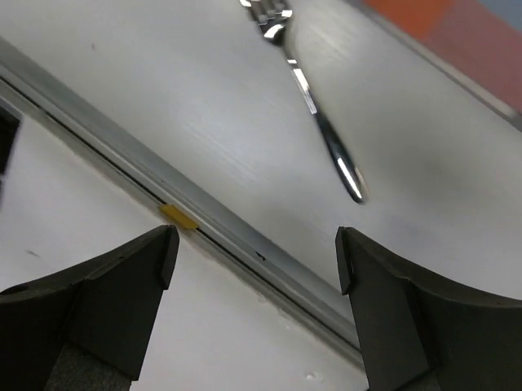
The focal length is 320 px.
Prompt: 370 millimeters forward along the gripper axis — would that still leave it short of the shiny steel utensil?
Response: no

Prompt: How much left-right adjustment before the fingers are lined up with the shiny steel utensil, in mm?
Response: 7 millimeters to the right

